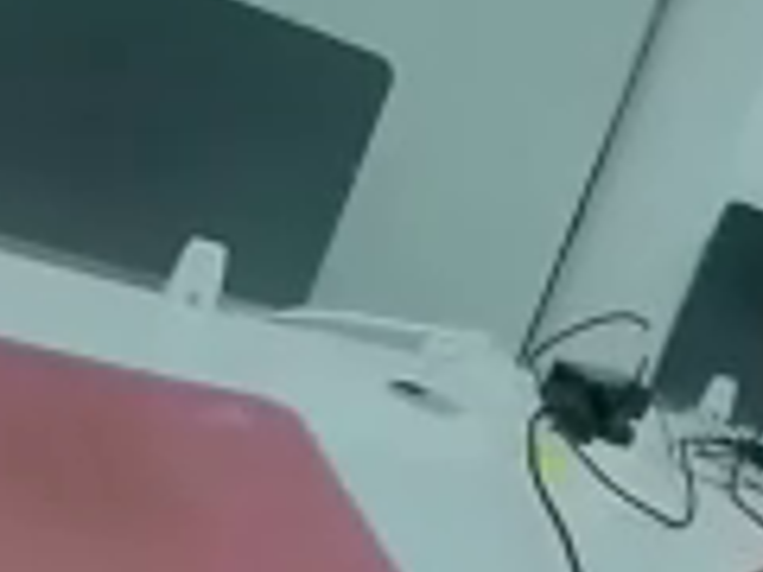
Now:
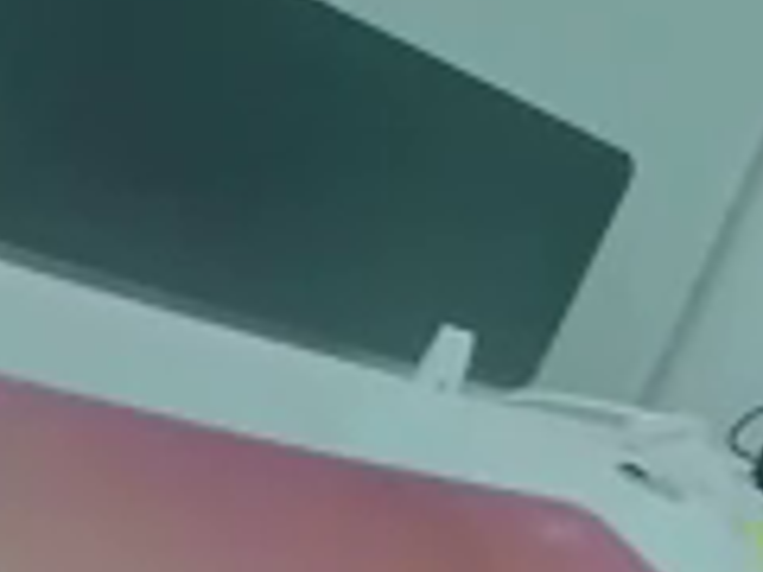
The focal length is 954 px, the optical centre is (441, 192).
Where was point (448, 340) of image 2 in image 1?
[198, 253]
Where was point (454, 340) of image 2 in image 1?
[205, 253]
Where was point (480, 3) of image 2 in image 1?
out of view
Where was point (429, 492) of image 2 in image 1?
[97, 376]
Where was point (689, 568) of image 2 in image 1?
[393, 467]
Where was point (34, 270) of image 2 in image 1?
out of view
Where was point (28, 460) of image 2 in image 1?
out of view
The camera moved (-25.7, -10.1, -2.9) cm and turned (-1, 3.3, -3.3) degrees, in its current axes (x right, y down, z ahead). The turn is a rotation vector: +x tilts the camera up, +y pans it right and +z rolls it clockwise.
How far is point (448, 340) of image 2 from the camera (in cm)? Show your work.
Same point in image 1: (198, 253)
Lens distortion: small
With the camera's turn undone = (198, 253) rotated by (1, -3.3, 3.3) degrees = (136, 221)
Disparity in x = 136 - 448 = -312 px
Pixels from centre = 136 - 441 = -305 px
Depth = (focal length * move right - pixels from centre * move ahead) / disparity = (954 * (-25.7) - (-305) * (-2.9)) / (-312) = (-24517.8 - 884.5) / (-312) = -25402.3 / (-312) = 81.4 cm
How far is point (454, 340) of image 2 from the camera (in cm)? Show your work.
Same point in image 1: (205, 253)
Lens distortion: small
With the camera's turn undone = (205, 253) rotated by (1, -3.3, 3.3) degrees = (143, 222)
Disparity in x = 143 - 454 = -311 px
Pixels from centre = 143 - 441 = -298 px
Depth = (focal length * move right - pixels from centre * move ahead) / disparity = (954 * (-25.7) - (-298) * (-2.9)) / (-311) = (-24517.8 - 864.2) / (-311) = -25382 / (-311) = 81.6 cm
